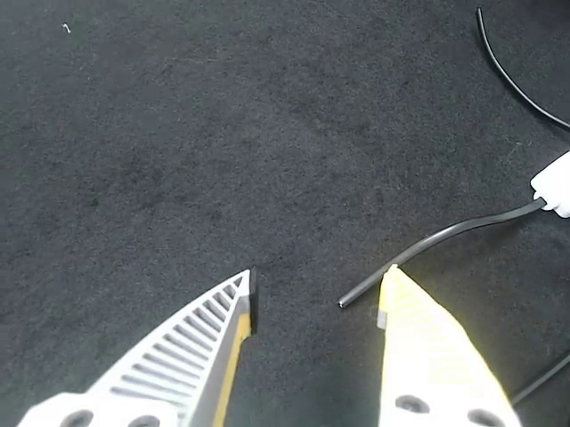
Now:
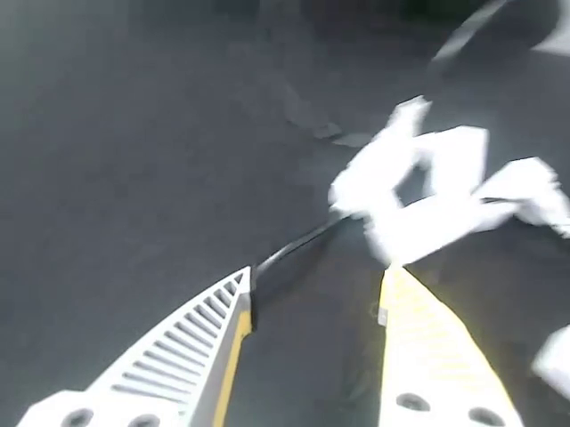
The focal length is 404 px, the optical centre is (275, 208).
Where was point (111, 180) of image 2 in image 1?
[293, 82]
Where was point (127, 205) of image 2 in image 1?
[303, 113]
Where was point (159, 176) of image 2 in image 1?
[342, 93]
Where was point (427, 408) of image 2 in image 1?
on the gripper
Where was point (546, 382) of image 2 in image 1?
out of view
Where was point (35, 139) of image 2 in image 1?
[227, 15]
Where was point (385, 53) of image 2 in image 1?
out of view
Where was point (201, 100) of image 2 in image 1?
[405, 22]
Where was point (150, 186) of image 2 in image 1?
[330, 101]
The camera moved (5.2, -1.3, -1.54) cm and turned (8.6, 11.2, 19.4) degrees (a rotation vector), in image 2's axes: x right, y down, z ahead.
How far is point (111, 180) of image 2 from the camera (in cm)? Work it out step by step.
Same point in image 1: (293, 82)
Lens distortion: small
Corrected for the turn = (293, 82) rotated by (-8.6, -11.2, -19.4) degrees = (183, 158)
Disparity in x = 183 − 111 = 72 px
Pixels from centre = 183 − 275 = -92 px
Depth = (focal length × move right − pixels from centre × move ahead) / disparity = (404 × 5.2 − (-92) × (-1.54)) / 72 = (2100.8 − 141.68) / 72 = 1959.12 / 72 = 27.2 cm
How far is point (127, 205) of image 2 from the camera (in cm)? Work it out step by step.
Same point in image 1: (303, 113)
Lens distortion: small
Corrected for the turn = (303, 113) rotated by (-8.6, -11.2, -19.4) degrees = (203, 183)
Disparity in x = 203 − 127 = 76 px
Pixels from centre = 203 − 275 = -72 px
Depth = (focal length × move right − pixels from centre × move ahead) / disparity = (404 × 5.2 − (-72) × (-1.54)) / 76 = (2100.8 − 110.88) / 76 = 1989.92 / 76 = 26.2 cm
